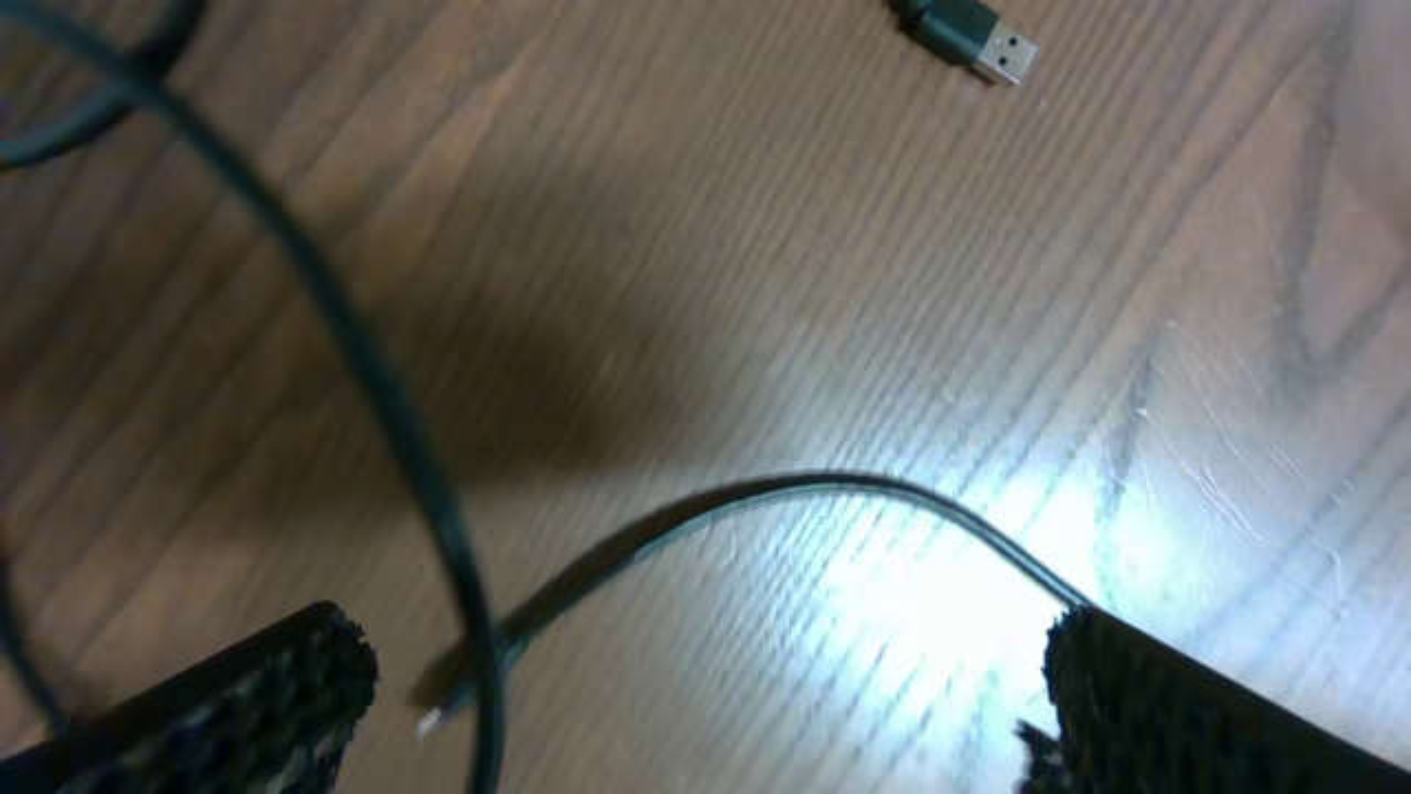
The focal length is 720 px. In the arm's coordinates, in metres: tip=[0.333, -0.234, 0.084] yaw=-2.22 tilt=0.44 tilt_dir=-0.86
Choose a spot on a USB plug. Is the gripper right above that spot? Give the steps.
USB plug: pixel (1002, 58)
Spot straight below the gripper: (673, 520)
Offset right in the image ~ 0.085 m
Offset up in the image ~ 0.121 m
Image right, in the arm's axes = (cos(yaw), sin(yaw)) = (cos(-2.22), sin(-2.22)) = (-0.605, -0.797)
Image up, in the arm's axes = (-sin(yaw), cos(yaw)) = (0.797, -0.605)
Move = offset right * image right + offset up * image up = 0.085 * (-0.605, -0.797) + 0.121 * (0.797, -0.605) = (0.045, -0.141) m
Target = tip + move = (0.333, -0.234) + (0.045, -0.141) = (0.378, -0.375) m
Distance to move = sqrt(0.045**2 + (-0.141)**2) = 0.148 m
Lined up (within 0.02 m)? 0.148 >= 0.02, so no
